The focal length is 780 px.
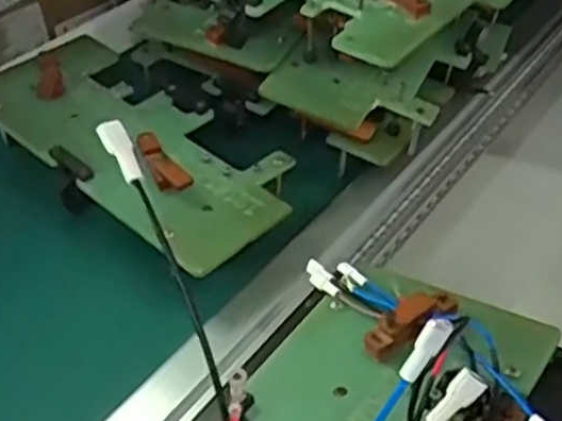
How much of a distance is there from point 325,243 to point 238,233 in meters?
0.094

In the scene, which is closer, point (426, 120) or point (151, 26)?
point (426, 120)

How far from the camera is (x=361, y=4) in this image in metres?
0.586

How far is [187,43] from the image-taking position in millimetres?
648

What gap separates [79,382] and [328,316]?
1.196 ft

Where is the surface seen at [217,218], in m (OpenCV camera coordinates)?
(-0.044, 0.006, 0.540)

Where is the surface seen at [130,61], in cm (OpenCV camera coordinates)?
(-13.7, -13.6, 70.3)

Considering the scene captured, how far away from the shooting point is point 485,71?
740 mm

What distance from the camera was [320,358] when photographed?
43.5 centimetres

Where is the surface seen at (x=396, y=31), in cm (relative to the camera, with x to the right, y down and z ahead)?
(8.3, -12.9, 55.8)

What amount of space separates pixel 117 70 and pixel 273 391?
394 mm

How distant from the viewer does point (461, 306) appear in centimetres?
45.1

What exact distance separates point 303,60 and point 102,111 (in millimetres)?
169

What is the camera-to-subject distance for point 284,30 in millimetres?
632

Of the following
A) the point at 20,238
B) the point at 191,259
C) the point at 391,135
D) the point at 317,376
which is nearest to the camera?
the point at 317,376

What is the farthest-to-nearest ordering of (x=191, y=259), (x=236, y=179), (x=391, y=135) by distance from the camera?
(x=391, y=135) → (x=236, y=179) → (x=191, y=259)

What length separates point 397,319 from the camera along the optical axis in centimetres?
42.9

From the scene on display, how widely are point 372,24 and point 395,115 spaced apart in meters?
0.077

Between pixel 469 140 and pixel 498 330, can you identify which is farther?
pixel 469 140

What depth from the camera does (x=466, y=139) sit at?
28.72 inches

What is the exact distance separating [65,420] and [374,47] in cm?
45.0

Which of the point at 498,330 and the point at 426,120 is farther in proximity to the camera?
the point at 426,120

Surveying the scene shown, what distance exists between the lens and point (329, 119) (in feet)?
1.941
